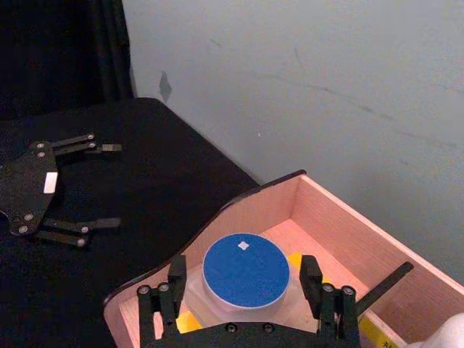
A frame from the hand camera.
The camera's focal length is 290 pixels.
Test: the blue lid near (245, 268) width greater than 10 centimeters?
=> No
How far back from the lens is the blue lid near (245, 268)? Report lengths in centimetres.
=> From where the picture was taken, the blue lid near (245, 268) is about 17 centimeters away.
